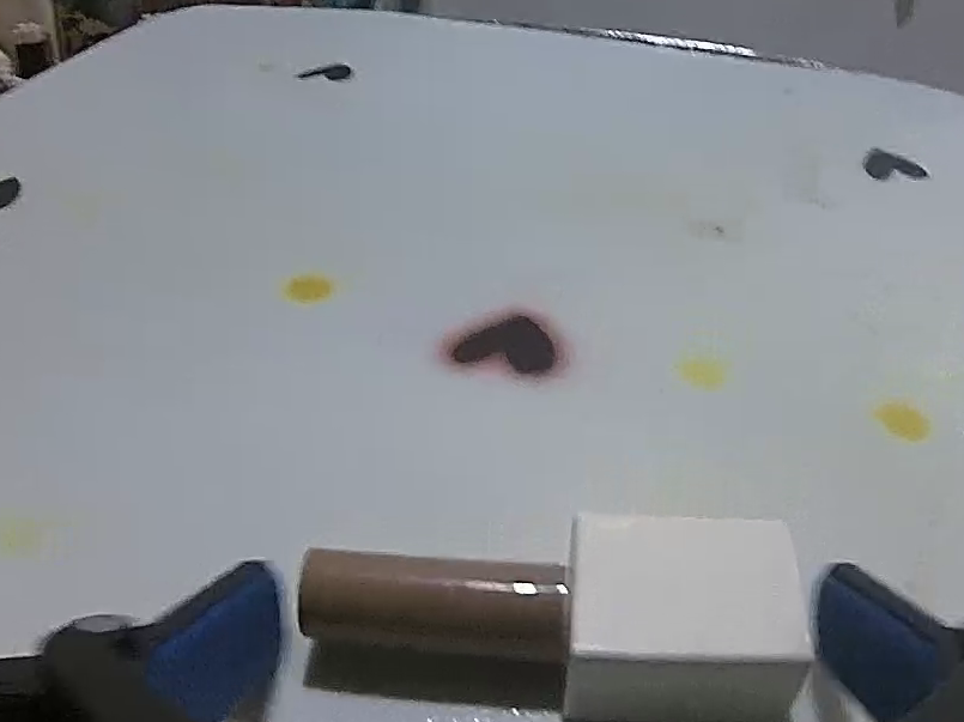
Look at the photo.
[request] Judging by the image, how wide do you think the brown handle at x=356, y=598 is?
[reply] 1.5cm
[request] What is the longest measurement of the brown handle at x=356, y=598?
[reply] 4.4cm
